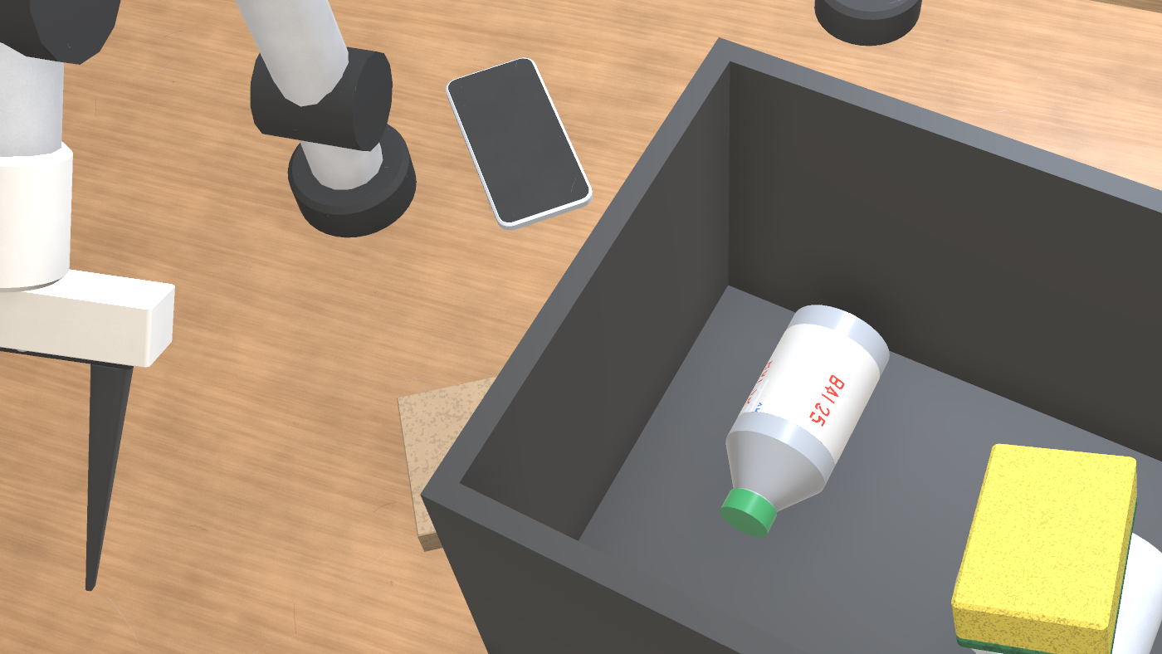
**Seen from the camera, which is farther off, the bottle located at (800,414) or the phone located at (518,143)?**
The phone.

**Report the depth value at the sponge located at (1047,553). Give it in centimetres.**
Approximately 68.4 centimetres.

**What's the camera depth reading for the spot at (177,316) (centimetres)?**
Approximately 96.2 centimetres.

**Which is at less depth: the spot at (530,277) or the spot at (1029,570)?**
The spot at (1029,570).

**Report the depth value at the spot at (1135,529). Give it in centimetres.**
Approximately 82.4 centimetres.

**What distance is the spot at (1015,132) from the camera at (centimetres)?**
Approximately 98.4 centimetres.

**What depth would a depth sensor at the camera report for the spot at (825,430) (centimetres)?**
Approximately 81.2 centimetres.

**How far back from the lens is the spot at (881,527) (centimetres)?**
Approximately 83.8 centimetres.

